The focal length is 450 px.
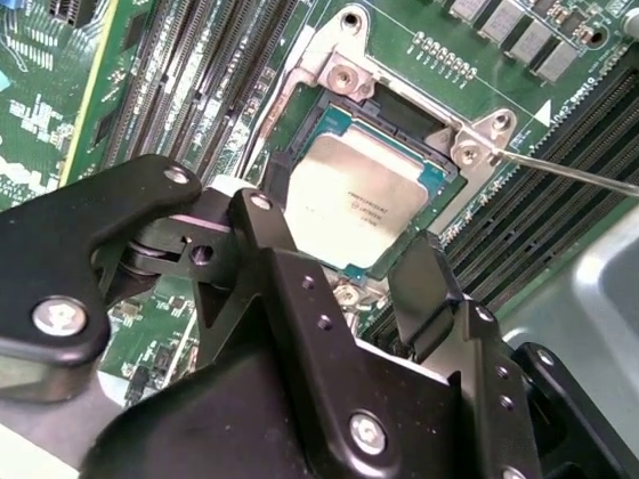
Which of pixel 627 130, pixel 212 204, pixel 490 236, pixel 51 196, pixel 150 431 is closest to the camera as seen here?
pixel 150 431

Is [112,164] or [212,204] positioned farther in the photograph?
[112,164]

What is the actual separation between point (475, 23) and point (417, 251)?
68 mm

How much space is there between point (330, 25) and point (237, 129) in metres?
0.041

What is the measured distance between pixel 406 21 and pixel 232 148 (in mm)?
64

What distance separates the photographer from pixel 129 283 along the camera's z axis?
0.098 metres

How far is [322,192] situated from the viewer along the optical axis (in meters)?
0.148

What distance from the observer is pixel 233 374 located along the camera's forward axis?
6.8 centimetres

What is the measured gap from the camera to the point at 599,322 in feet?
0.517

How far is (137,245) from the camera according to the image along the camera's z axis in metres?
0.098

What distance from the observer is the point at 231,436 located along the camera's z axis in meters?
0.059

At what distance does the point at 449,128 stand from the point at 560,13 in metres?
0.041

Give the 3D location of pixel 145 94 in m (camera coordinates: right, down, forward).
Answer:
(-0.052, -0.043, 0.134)

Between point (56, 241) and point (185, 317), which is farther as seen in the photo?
point (185, 317)

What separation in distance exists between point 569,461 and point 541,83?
0.103 meters

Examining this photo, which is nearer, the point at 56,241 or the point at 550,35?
the point at 56,241

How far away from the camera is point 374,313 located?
0.626 feet

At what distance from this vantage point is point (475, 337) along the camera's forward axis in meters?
0.107

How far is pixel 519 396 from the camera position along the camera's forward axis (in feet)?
0.297

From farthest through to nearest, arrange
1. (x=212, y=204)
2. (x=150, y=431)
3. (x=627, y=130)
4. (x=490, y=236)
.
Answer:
(x=490, y=236) → (x=627, y=130) → (x=212, y=204) → (x=150, y=431)

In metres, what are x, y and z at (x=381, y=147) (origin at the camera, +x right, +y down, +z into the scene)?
(0.019, -0.028, 0.140)

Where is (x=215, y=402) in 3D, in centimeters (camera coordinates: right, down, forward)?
(-1.5, 2.3, 6.2)

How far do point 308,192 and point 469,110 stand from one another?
56mm
